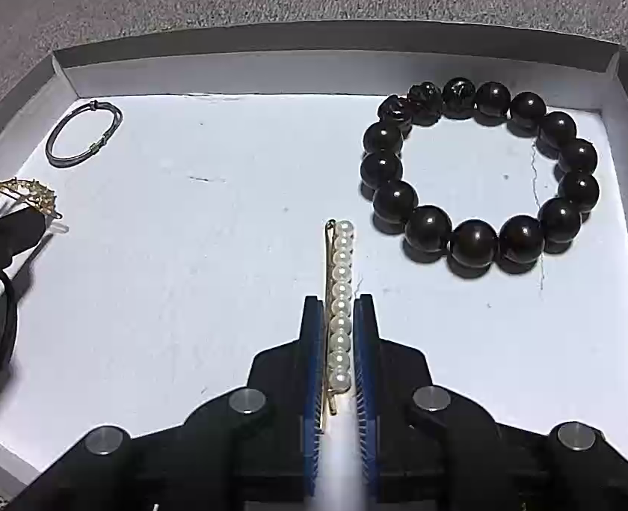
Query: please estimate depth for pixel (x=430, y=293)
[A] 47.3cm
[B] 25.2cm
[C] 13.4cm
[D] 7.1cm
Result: [C]
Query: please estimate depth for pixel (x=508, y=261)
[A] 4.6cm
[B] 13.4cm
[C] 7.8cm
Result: [B]
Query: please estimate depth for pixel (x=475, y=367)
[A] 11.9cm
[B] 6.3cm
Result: [A]
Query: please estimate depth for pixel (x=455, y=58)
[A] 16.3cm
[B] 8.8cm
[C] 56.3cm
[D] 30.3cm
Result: [A]
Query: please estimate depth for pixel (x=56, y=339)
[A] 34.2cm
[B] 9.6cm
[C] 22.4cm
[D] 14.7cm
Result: [D]
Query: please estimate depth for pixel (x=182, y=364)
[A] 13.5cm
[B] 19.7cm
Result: [A]
